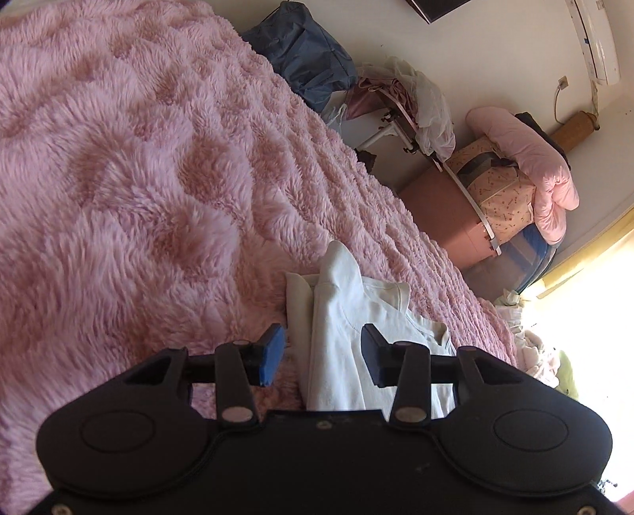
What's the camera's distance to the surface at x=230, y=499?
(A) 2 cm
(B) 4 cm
B

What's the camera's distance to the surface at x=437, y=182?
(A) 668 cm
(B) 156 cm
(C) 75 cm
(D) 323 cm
B

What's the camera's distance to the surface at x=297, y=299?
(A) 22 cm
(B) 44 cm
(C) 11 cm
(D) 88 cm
A

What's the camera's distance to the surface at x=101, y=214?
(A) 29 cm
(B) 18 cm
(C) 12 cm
C

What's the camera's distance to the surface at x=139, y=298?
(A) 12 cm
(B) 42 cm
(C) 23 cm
A

